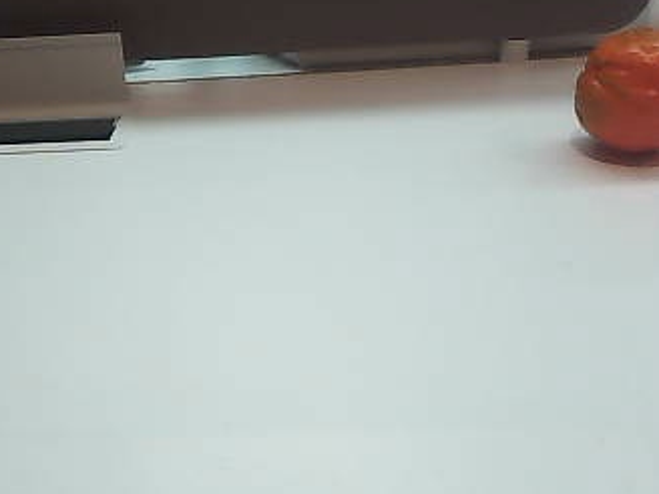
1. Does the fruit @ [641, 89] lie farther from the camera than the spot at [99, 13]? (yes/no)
no
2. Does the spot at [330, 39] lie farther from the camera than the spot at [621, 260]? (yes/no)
yes
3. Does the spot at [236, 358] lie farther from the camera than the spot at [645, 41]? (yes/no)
no
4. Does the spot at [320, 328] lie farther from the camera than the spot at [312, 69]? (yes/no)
no
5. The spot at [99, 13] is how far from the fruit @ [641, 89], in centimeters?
42.1
